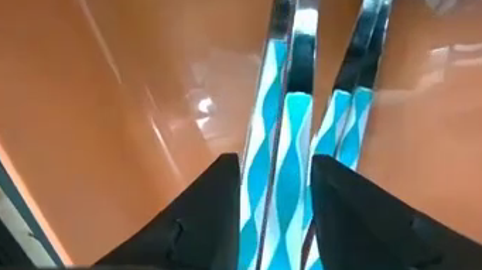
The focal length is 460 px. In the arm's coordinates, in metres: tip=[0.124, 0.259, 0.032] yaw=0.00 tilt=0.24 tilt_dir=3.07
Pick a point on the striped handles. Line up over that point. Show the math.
Striped handles: pixel (289, 167)
Going straight down, the gripper lands at: (277, 171)
Error right in the image: about 0.003 m
Error up in the image: about 0.001 m
Image right, in the arm's axes = (cos(yaw), sin(yaw)) = (cos(0.00), sin(0.00)) = (1.000, 0.000)
Image up, in the arm's axes = (-sin(yaw), cos(yaw)) = (0.000, 1.000)
Move = error right * image right + error up * image up = 0.003 * (1.000, 0.000) + 0.001 * (0.000, 1.000) = (0.003, 0.001) m
Goal = tip + move = (0.124, 0.259) + (0.003, 0.001) = (0.127, 0.260) m
Distance to move = sqrt(0.003^2 + 0.001^2) = 0.003 m
Lined up before moving (within 0.02 m)? 0.003 < 0.02, so yes
